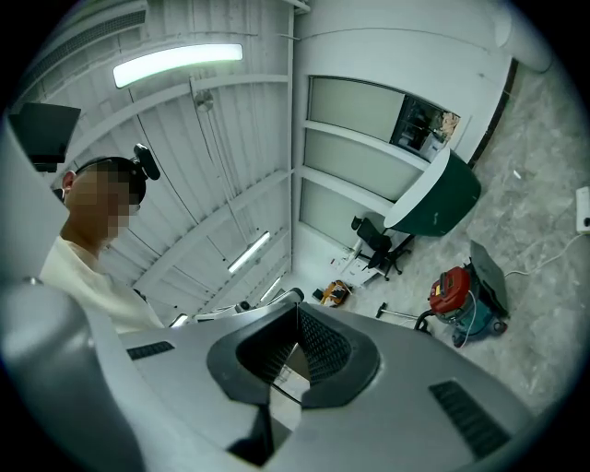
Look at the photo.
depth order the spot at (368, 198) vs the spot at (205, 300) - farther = spot at (205, 300)
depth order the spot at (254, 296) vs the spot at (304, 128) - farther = spot at (254, 296)
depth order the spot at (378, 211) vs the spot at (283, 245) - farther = spot at (283, 245)
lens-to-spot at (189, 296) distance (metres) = 2.29
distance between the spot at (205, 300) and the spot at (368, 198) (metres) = 4.08
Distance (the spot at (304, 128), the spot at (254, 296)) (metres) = 5.32
